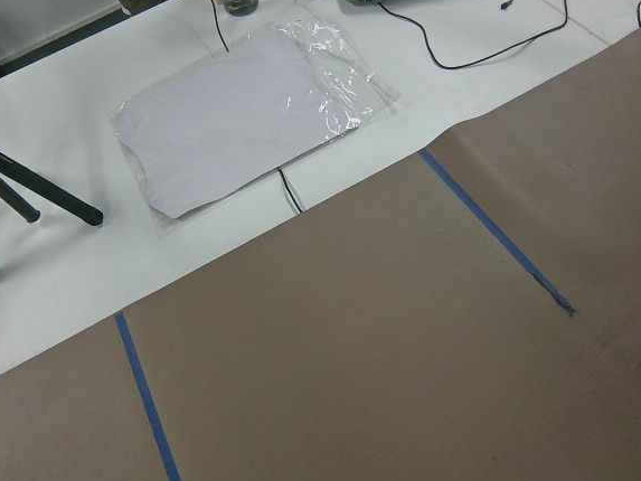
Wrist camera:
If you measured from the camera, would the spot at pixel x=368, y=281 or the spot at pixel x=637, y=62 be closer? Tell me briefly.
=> The spot at pixel x=368, y=281, I think.
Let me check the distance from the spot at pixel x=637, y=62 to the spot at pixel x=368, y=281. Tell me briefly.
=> Best guess: 17.7 in.
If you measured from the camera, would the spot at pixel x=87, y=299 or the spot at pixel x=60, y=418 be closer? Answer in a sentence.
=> The spot at pixel x=60, y=418 sits closer.
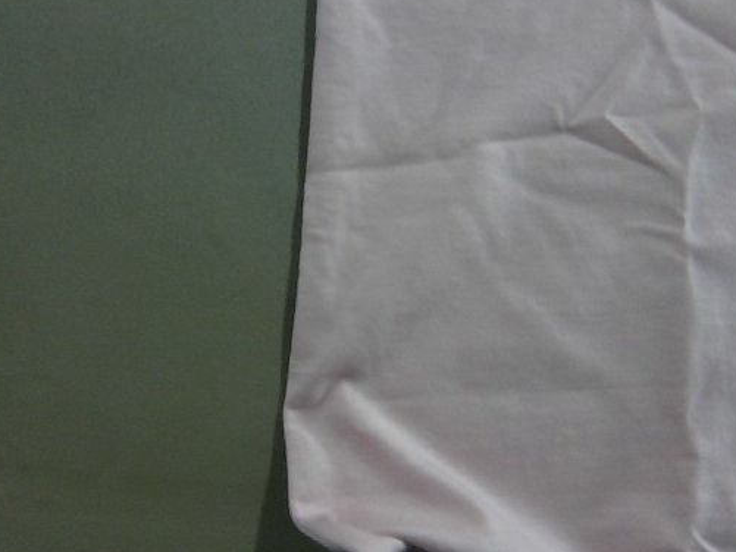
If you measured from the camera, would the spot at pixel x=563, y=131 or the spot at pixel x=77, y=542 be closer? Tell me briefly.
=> The spot at pixel x=77, y=542, I think.
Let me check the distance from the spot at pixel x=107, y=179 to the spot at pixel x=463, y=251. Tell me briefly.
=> Best guess: 3.7 in.
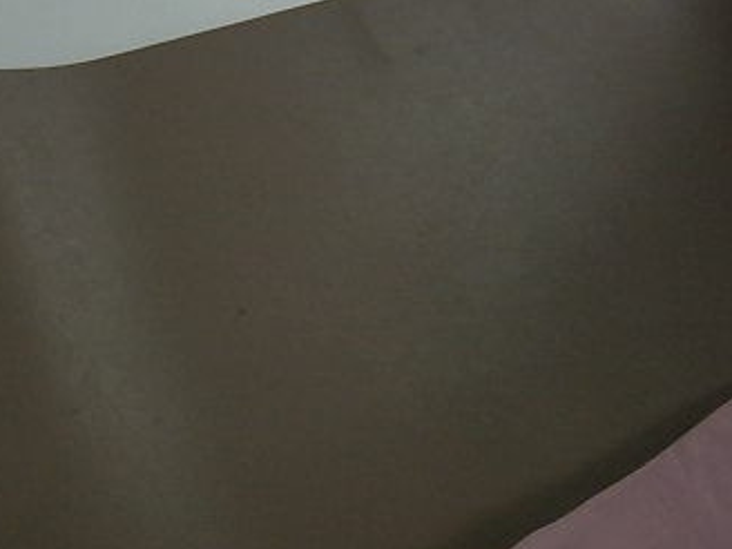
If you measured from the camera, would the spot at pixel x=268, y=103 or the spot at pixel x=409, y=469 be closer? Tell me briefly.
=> The spot at pixel x=409, y=469, I think.
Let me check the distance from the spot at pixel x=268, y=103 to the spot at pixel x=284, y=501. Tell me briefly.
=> Best guess: 5.9 in.
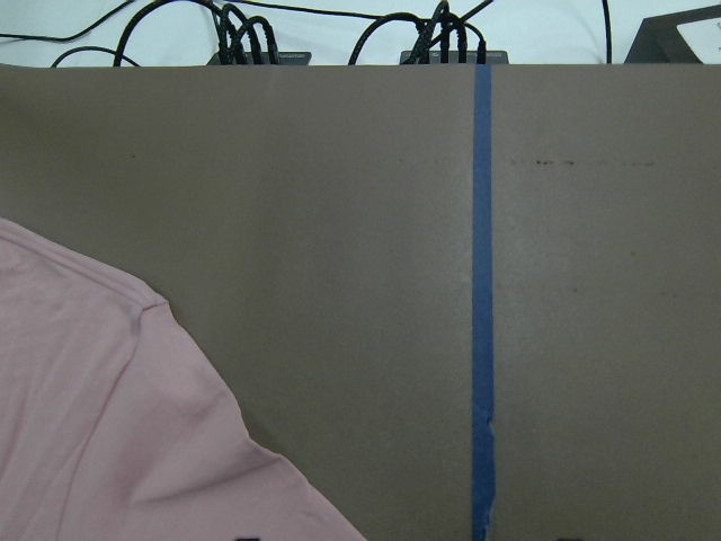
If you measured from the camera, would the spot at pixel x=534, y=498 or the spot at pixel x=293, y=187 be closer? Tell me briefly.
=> The spot at pixel x=534, y=498, I think.
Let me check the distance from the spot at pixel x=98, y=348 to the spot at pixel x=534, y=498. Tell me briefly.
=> Best guess: 8.7 in.
